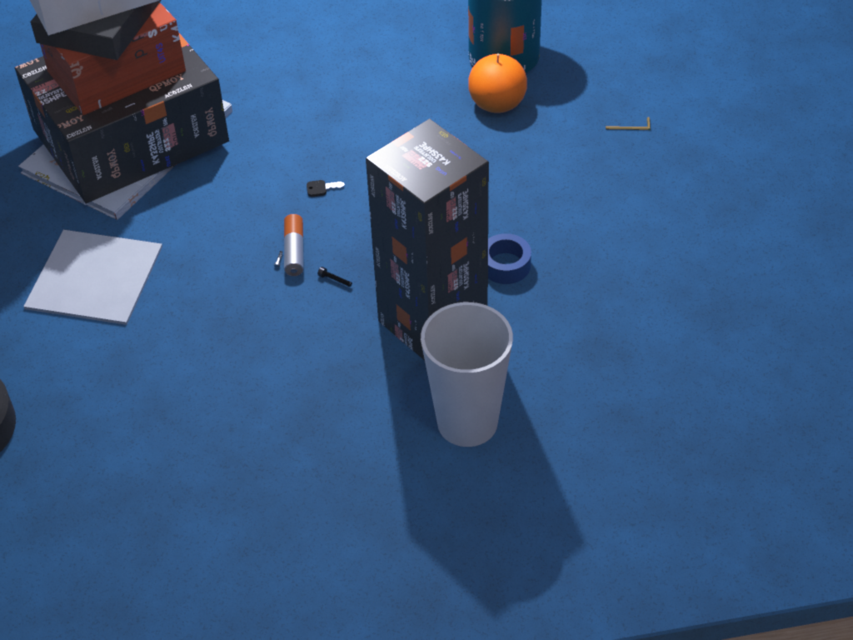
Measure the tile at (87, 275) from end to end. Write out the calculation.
True size ≈ 10.1 cm
Endpoints: (43, 269), (144, 284)
Size in pixels = √((144 - 43)² + (284 - 269)²) = 102 px
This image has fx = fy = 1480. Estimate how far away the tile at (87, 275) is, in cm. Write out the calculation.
Distance from the camera = focal length · true size / size in pixels = 1480 · 10.1 / 102 = 146.5 cm
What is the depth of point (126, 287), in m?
1.38
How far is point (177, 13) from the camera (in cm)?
165.6
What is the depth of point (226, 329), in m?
1.35
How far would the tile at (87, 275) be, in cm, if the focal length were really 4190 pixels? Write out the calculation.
Distance from the camera = focal length · true size / size in pixels = 4190 · 10.1 / 102 = 414.9 cm
